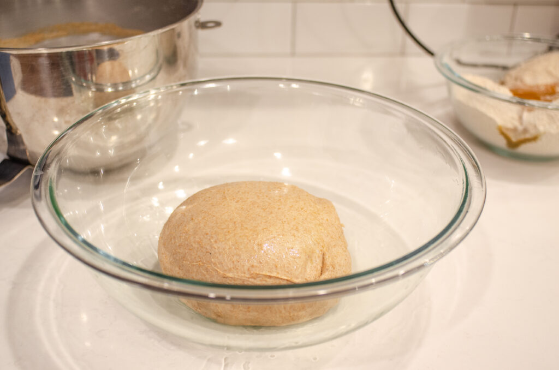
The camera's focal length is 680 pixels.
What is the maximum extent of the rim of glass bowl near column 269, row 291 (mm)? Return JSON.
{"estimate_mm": 241}
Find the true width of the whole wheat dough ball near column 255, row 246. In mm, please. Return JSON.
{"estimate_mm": 124}
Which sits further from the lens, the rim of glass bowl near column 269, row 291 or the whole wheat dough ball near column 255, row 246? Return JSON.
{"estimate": "whole wheat dough ball"}
